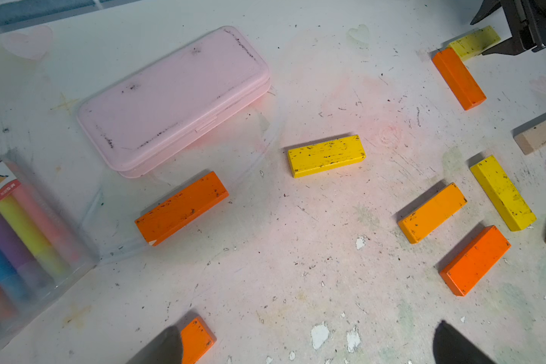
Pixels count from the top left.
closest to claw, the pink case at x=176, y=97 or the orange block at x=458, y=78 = the pink case
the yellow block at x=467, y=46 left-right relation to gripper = right
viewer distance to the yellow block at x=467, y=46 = 376 mm
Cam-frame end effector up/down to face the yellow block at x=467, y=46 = up
